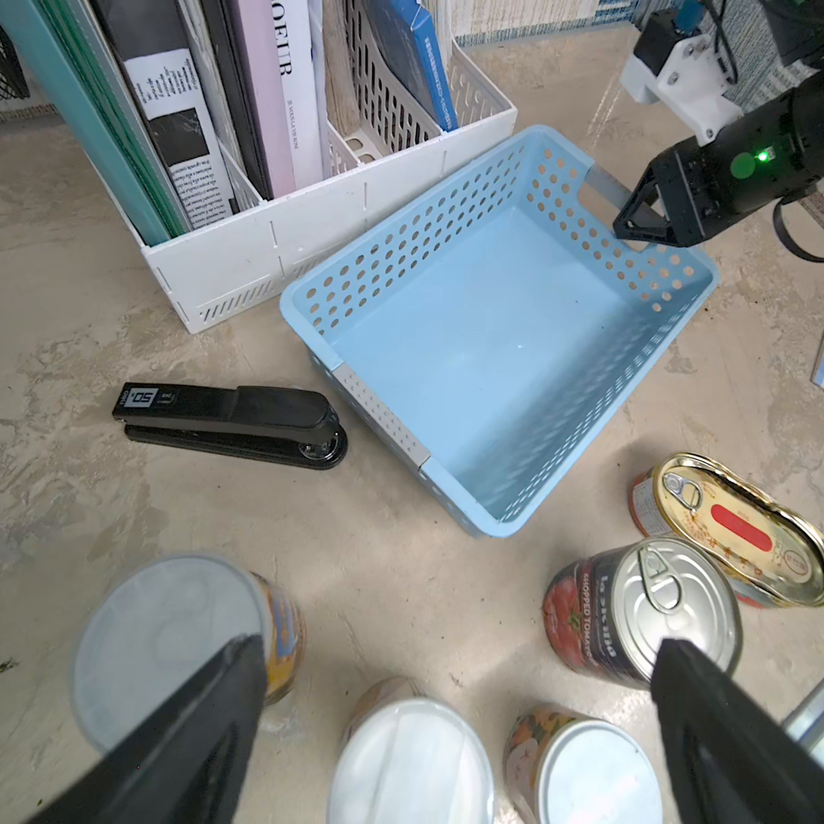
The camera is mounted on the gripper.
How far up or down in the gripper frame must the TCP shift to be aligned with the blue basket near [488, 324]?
4.4 centimeters down
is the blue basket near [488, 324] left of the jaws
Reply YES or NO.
NO
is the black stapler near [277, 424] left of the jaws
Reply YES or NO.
YES
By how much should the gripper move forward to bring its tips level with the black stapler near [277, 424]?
19.4 centimeters
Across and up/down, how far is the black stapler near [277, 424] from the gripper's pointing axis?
12.0 centimeters to the left, 5.8 centimeters down
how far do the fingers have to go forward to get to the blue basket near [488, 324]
34.2 centimeters
